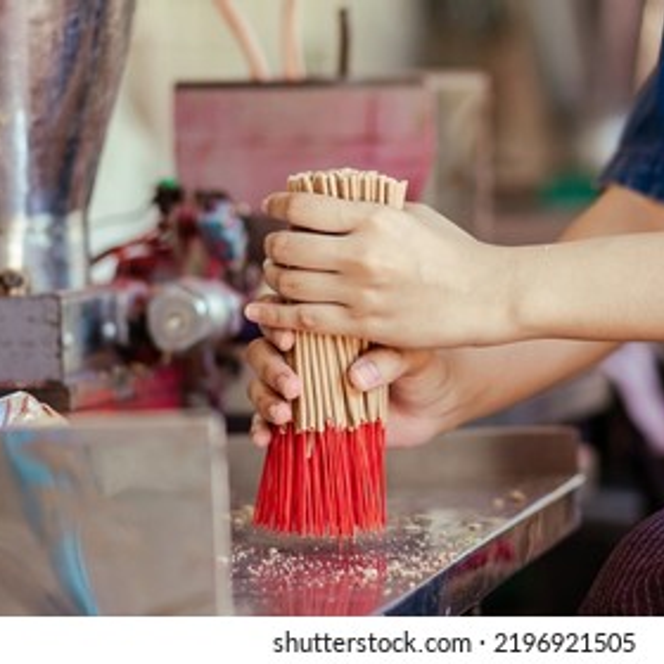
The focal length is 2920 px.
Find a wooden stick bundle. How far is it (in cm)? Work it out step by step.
Pixel: (330, 411)
Opposite edges: (316, 534), (354, 174)
Apparent size = sqrt((354 - 316)^2 + (534 - 174)^2) = 362 px
Real size ≈ 24.0 cm
Distance from the camera = focal length * real size / apparent size = 2920 * 24.0 / 362 = 193.6 cm
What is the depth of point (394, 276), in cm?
182.3
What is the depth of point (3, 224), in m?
2.275
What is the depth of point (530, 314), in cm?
184.9
